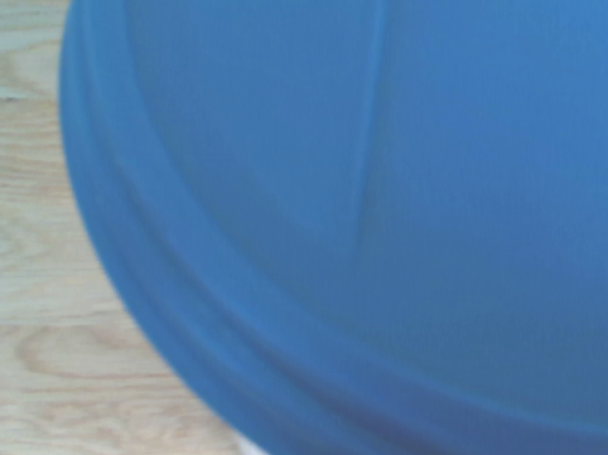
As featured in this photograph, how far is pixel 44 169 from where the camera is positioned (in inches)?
12.26

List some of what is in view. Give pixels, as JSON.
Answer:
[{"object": "blue lid", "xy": [421, 222]}]

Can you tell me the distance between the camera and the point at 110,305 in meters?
0.290

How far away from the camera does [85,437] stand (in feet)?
0.894

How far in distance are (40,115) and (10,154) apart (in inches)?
0.83

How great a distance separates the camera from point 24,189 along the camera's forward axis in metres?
0.308

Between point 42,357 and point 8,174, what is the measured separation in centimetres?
7.8

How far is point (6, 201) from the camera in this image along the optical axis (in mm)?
305

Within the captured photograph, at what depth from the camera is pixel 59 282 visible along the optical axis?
29.3cm

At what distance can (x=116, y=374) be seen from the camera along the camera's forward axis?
0.922 ft

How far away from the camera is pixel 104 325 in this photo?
28.8 centimetres

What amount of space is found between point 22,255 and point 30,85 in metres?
0.078

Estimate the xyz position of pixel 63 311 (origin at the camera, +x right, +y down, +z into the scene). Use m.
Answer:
(-0.090, 0.032, 0.289)

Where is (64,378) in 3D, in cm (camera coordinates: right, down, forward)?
(-8.7, 5.5, 28.0)

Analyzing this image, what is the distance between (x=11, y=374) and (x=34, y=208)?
66 mm
